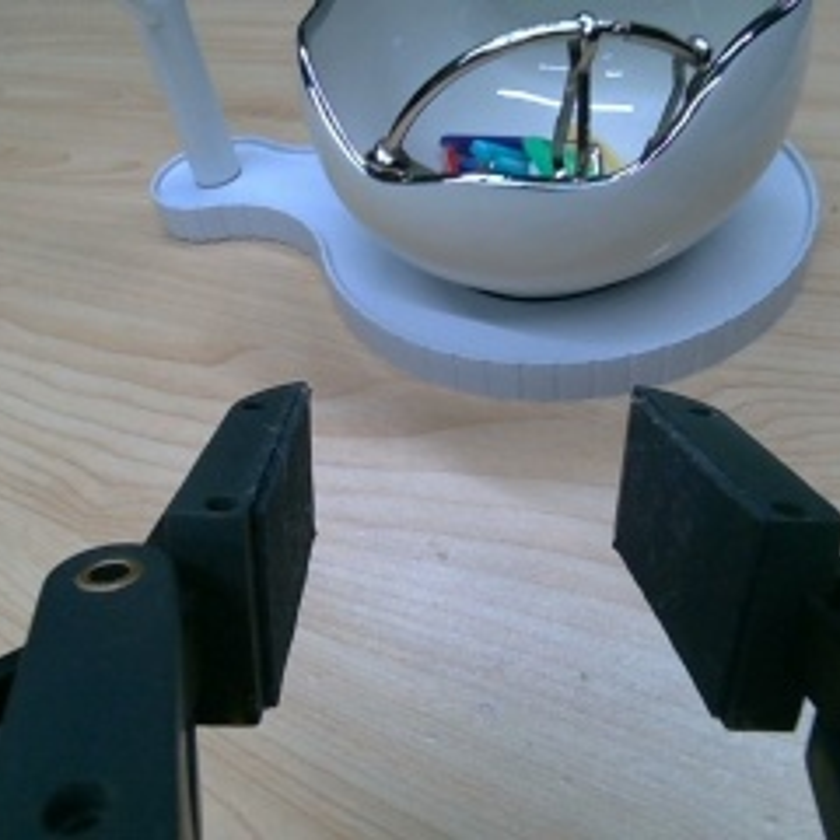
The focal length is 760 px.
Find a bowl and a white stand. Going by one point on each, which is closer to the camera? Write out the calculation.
Bowl: at (579, 113), depth ~ 17.2 cm
White stand: at (610, 341), depth ~ 21.6 cm
Comparison: 17.2 < 21.6
Answer: bowl
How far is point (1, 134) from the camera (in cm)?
42.3
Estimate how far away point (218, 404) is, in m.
0.247
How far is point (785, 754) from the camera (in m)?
0.153
